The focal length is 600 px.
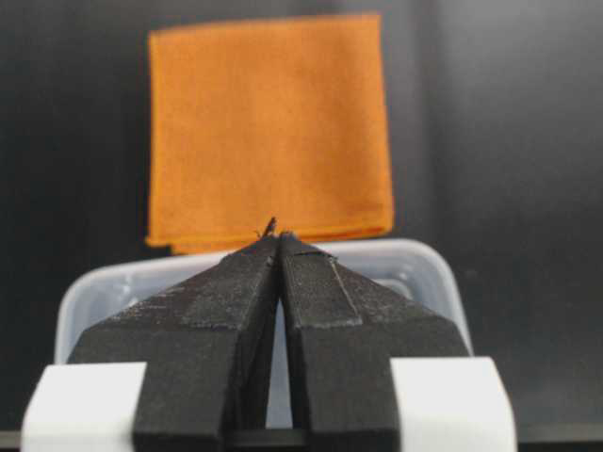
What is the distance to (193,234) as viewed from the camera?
35.0 centimetres

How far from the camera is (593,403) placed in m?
0.329

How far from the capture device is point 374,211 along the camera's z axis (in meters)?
0.346

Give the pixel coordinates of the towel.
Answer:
[268, 133]

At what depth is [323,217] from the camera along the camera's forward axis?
0.345 meters
